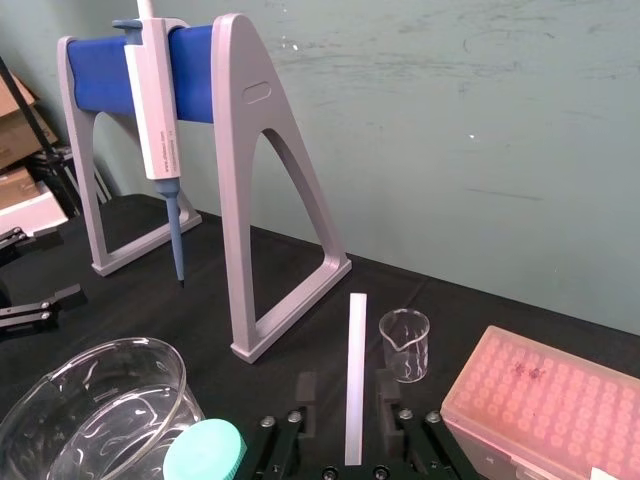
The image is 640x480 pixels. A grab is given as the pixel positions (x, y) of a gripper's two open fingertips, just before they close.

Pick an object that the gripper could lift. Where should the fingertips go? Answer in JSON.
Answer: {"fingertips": [[328, 413], [383, 416]]}

